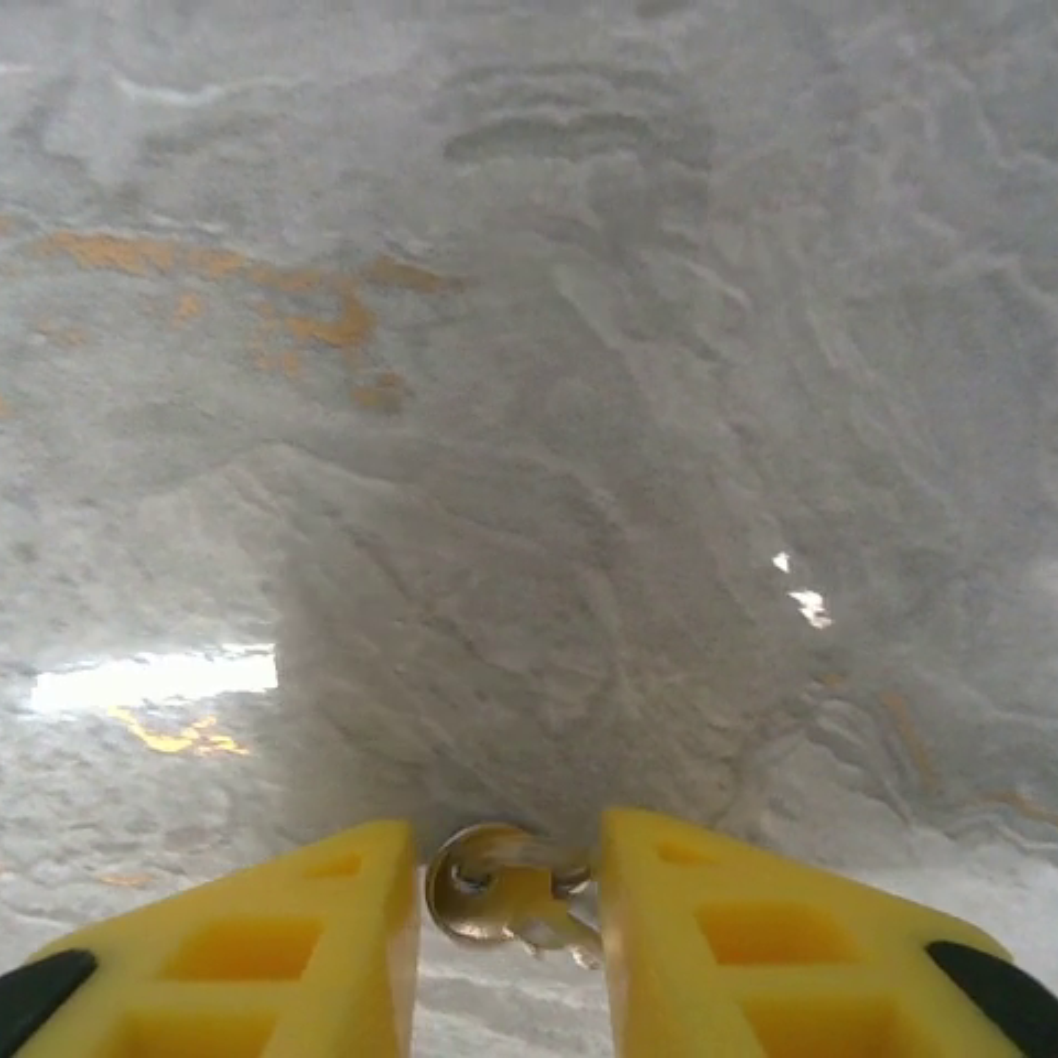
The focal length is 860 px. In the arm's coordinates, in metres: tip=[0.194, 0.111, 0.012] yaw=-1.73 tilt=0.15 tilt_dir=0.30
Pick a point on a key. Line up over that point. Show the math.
Key: pixel (510, 893)
Going straight down, the gripper lands at: (510, 837)
Error right in the picture ≈ 0.000 m
Error up in the picture ≈ -0.007 m
Picture right, in the arm's axes = (cos(yaw), sin(yaw)) = (cos(-1.73), sin(-1.73)) = (-0.159, -0.987)
Picture up, in the arm's axes = (-sin(yaw), cos(yaw)) = (0.987, -0.159)
Move = error right · picture right + error up · picture up = 0.000 · (-0.159, -0.987) + (-0.007) · (0.987, -0.159) = (-0.007, 0.001) m
Goal = tip + move = (0.194, 0.111) + (-0.007, 0.001) = (0.187, 0.112) m
Length of the move = √((-0.007)² + 0.001²) = 0.007 m
Lined up already (within 0.02 m)? 0.007 < 0.02, so yes
